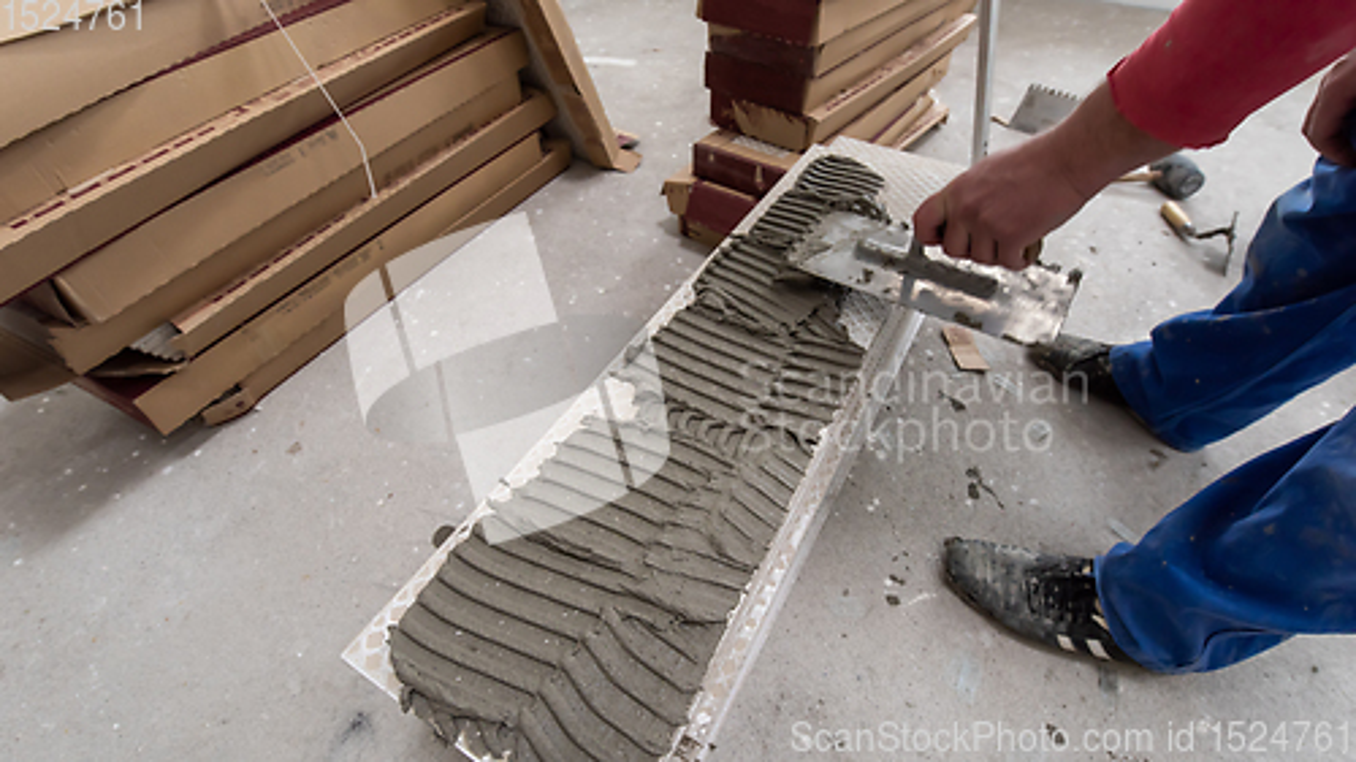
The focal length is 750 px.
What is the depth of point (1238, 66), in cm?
43.6
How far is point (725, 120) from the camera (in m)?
1.086
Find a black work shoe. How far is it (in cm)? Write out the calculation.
Position in the image: (1031, 595)
Edges: (945, 546), (1132, 660)
Apparent size = √((1132 − 945)² + (660 − 546)²) = 219 px
True size ≈ 21.0 cm
Depth = focal length × true size / apparent size = 750 × 21.0 / 219 = 71.9 cm
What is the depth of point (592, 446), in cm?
64.1
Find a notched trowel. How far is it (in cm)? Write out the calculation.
Position in the image: (936, 277)
Edges: (801, 239), (1064, 315)
Apparent size = √((1064 − 801)² + (315 − 239)²) = 274 px
True size ≈ 27.3 cm
Depth = focal length × true size / apparent size = 750 × 27.3 / 274 = 74.7 cm
